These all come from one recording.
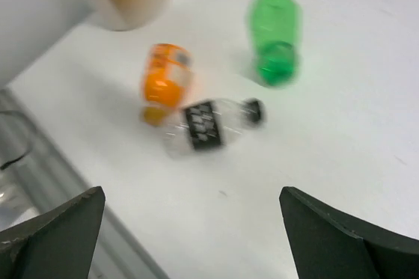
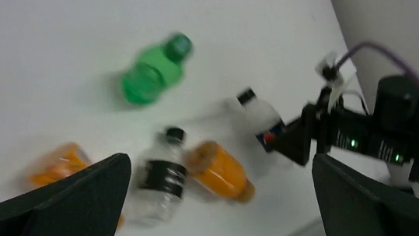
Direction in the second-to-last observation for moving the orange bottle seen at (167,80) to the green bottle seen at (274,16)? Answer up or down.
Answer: Up
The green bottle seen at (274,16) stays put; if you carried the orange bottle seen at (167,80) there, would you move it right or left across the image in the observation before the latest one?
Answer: Right
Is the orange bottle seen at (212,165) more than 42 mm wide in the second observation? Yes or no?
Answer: Yes
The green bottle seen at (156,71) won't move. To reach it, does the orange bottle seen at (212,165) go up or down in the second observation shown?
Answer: Up
